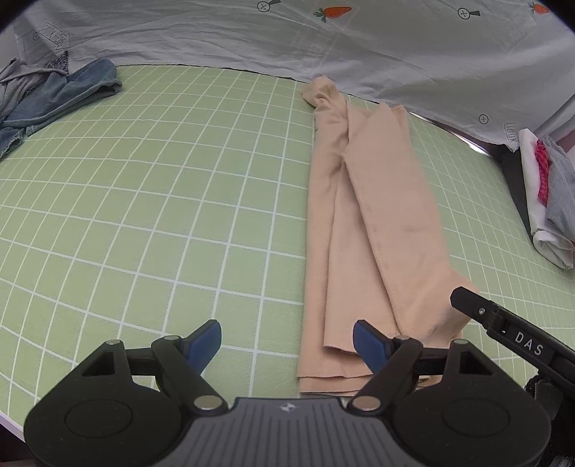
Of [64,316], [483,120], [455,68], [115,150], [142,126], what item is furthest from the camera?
[483,120]

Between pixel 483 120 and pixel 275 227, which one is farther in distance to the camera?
pixel 483 120

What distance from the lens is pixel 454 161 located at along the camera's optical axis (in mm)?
461

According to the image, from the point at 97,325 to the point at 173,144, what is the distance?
0.787 feet

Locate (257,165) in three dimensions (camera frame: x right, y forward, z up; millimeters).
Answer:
(-36, 310, 115)

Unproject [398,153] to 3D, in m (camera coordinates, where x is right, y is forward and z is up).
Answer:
(0.162, 0.343, 0.154)

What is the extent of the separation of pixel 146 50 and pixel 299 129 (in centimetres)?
46.2

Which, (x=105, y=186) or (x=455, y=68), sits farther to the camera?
(x=455, y=68)

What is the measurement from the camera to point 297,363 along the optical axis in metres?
0.208

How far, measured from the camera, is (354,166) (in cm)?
31.5

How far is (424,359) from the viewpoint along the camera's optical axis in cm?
8.5

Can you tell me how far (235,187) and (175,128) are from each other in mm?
148

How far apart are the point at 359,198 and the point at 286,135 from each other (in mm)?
149

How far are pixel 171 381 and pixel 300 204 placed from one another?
24.9cm

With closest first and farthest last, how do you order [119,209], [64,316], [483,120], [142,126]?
1. [64,316]
2. [119,209]
3. [142,126]
4. [483,120]

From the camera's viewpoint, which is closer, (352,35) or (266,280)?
(266,280)

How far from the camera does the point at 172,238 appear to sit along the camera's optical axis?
240 millimetres

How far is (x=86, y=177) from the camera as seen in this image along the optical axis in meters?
0.251

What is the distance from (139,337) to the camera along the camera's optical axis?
7.43 inches

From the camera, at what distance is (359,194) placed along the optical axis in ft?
0.975

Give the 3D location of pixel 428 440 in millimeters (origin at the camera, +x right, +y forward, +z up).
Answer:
(31, 42, -39)

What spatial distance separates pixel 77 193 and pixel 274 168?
9.73 inches

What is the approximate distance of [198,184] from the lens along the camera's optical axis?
27.8 cm
